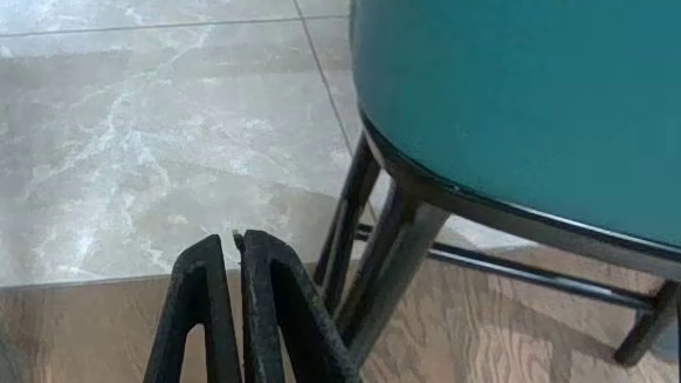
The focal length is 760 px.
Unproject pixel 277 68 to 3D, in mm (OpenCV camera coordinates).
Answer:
(-116, -215, 1370)

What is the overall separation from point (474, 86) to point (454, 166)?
0.055 metres

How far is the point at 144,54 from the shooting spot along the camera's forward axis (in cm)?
134.2

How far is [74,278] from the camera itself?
973mm

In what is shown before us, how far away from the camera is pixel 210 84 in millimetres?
1305

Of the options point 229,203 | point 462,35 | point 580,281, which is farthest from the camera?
point 229,203

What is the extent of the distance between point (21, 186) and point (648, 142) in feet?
3.096

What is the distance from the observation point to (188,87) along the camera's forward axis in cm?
129.6

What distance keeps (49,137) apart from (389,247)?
0.826 meters

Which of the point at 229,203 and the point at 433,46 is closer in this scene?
the point at 433,46

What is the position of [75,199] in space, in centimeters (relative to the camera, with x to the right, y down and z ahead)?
(-38.9, 0.9, 107.1)

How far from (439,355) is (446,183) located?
2.007 feet

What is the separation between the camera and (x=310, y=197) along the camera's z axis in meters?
1.150

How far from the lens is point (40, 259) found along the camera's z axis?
98.3cm

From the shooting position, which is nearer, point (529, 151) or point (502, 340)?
point (529, 151)

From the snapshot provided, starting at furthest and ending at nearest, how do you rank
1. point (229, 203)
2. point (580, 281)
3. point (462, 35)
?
point (229, 203) > point (580, 281) > point (462, 35)

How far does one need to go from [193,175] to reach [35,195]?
24.0cm

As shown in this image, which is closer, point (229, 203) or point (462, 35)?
point (462, 35)

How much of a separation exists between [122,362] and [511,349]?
19.47 inches

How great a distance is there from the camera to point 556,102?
34.0cm

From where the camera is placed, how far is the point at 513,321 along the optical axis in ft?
3.412

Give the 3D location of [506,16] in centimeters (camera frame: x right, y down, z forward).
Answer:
(6.0, -6.5, 31.7)

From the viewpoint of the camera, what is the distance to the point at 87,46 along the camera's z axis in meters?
1.335
